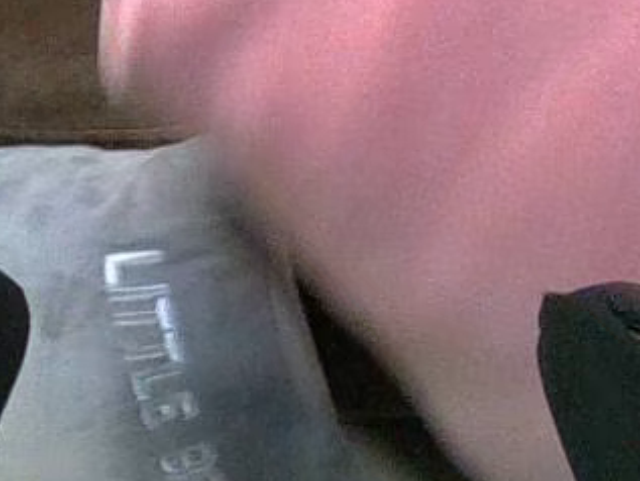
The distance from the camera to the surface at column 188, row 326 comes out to 31.5 centimeters.
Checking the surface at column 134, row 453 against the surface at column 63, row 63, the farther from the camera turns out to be the surface at column 63, row 63.
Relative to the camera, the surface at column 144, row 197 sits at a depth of 31.3 centimeters.
